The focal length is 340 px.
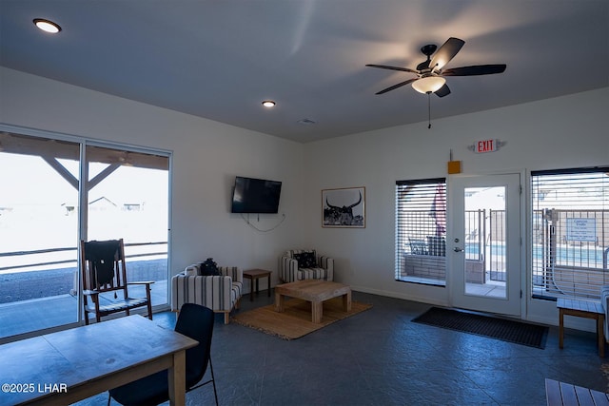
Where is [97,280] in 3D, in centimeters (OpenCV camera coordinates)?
(-246, 93, 403)

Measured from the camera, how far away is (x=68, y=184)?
418 centimetres

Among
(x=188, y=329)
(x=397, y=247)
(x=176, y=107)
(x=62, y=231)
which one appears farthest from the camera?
(x=397, y=247)

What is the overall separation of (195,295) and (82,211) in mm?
1754

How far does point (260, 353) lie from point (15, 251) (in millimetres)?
2952

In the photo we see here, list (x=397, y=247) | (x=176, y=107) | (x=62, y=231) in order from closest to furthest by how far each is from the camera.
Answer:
(x=62, y=231)
(x=176, y=107)
(x=397, y=247)

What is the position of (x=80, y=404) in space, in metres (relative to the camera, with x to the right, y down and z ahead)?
(-1.73, 1.56, 2.62)

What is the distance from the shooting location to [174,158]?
5.15 m

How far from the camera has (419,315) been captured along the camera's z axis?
4.86 metres

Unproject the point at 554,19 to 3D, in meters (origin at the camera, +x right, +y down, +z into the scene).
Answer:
(1.97, -1.45, 2.67)

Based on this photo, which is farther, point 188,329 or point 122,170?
point 122,170

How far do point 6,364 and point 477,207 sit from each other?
536 cm

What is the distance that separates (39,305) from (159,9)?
12.1ft

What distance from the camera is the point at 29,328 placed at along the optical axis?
382 cm

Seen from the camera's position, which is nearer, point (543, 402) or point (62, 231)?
point (543, 402)

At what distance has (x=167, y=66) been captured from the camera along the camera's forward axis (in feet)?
11.6

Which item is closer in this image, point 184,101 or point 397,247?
point 184,101

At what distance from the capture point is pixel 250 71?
369 cm

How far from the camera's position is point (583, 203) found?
4.30 meters

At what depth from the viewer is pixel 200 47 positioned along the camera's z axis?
315 centimetres

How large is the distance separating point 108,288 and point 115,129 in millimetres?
2059

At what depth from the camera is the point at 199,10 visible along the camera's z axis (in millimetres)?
2592

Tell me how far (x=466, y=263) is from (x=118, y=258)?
4.89 metres
